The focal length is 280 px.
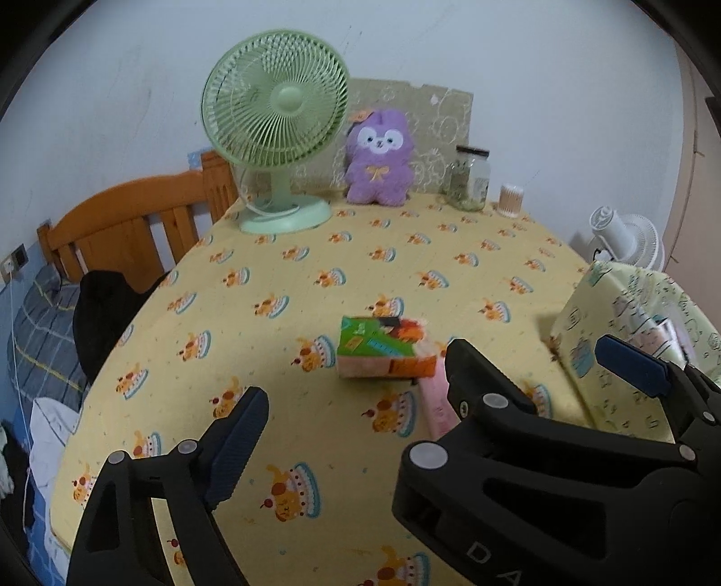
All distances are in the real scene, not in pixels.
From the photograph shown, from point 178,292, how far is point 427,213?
452 mm

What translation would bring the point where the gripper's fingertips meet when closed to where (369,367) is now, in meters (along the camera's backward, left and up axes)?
(-0.061, -0.004, -0.001)

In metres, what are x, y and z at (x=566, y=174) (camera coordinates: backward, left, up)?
(-0.570, -0.590, 0.411)

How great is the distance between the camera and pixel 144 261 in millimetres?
636

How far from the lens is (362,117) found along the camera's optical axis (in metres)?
0.476

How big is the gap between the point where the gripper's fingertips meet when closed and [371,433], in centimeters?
6.1

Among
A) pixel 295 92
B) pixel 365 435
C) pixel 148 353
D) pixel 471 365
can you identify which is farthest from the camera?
pixel 295 92

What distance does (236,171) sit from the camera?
0.555 metres

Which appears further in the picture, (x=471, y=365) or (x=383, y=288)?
(x=383, y=288)

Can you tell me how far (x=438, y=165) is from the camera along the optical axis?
0.583m

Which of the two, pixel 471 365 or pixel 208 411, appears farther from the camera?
pixel 208 411

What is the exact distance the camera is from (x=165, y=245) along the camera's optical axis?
0.632 meters

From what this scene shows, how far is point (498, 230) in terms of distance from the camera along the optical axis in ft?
1.521

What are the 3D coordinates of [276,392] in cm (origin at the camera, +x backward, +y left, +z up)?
(-19.6, 6.5, -5.8)

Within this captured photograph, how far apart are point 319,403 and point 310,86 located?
374mm

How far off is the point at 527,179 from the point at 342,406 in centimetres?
75.3

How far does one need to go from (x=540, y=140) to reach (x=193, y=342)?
0.854 m

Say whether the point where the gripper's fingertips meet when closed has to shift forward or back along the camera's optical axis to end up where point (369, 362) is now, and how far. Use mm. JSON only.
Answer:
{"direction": "forward", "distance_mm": 59}

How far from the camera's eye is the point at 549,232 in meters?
0.496

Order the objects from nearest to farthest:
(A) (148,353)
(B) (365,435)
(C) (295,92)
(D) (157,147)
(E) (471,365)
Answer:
(E) (471,365), (B) (365,435), (A) (148,353), (C) (295,92), (D) (157,147)

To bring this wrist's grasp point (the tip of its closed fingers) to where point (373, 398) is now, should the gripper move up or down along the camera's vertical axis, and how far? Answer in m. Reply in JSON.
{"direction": "down", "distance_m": 0.025}

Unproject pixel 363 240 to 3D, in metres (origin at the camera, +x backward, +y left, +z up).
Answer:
(-0.400, 0.000, 0.111)

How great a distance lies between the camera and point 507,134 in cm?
51.9

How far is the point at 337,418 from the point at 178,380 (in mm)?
143

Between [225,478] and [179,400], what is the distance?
0.515ft

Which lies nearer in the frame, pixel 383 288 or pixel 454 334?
pixel 454 334

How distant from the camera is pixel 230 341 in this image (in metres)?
0.235
